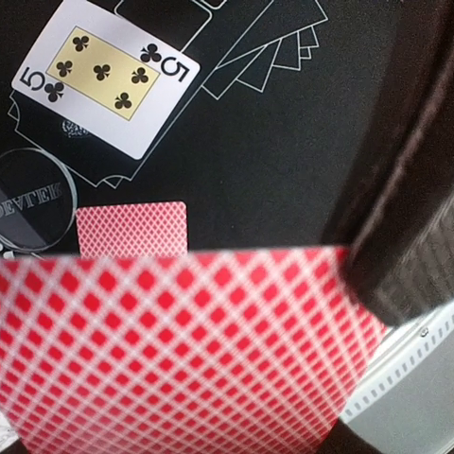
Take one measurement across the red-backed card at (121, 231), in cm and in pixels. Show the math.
Physical span ~ 6.3 cm
Edge pixels: (78, 234), (187, 228)
Span in the image = sqrt((187 - 78)**2 + (234 - 228)**2) = 109 px
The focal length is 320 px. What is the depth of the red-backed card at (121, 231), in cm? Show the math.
Depth = focal length * physical span / span in the image = 320 * 6.3 / 109 = 18.5 cm
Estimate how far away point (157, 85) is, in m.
0.159
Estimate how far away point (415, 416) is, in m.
0.298
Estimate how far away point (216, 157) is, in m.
0.174
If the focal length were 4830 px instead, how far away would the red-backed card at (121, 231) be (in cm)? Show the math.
Depth = focal length * physical span / span in the image = 4830 * 6.3 / 109 = 279.2 cm
